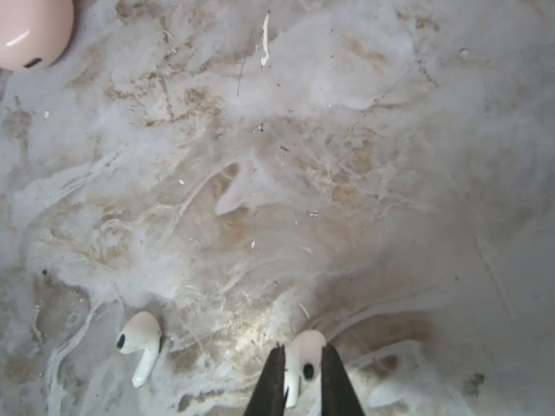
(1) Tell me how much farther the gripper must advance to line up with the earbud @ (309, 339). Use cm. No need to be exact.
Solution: Roughly 2 centimetres.
